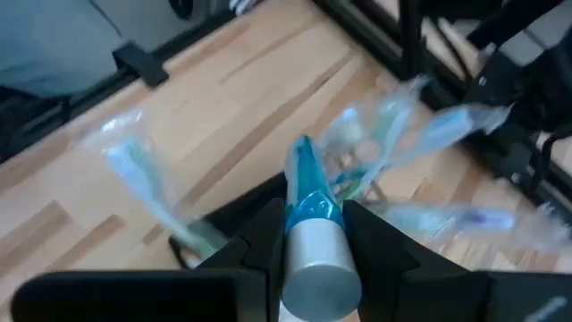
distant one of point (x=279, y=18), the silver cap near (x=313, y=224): Point (x=279, y=18)
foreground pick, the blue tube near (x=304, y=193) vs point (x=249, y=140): The blue tube near (x=304, y=193)
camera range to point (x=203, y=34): 35.5 centimetres
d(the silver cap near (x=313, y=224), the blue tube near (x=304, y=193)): 1.8 centimetres
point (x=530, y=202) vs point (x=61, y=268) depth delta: 17.0 centimetres
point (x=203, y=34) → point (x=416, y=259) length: 36.5 centimetres
